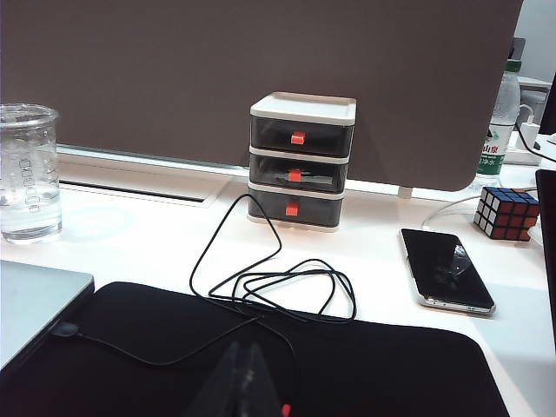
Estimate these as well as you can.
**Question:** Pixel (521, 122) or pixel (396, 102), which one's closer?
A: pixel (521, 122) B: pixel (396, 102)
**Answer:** B

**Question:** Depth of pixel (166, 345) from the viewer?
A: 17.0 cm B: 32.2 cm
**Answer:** B

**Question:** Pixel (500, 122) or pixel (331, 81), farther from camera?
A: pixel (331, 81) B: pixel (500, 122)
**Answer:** B

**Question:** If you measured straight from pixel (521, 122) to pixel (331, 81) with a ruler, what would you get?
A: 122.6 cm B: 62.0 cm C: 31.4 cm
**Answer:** B

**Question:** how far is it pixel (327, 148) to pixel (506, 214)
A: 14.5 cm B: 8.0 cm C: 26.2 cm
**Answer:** C

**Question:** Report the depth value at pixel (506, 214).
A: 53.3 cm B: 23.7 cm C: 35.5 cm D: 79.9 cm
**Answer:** A

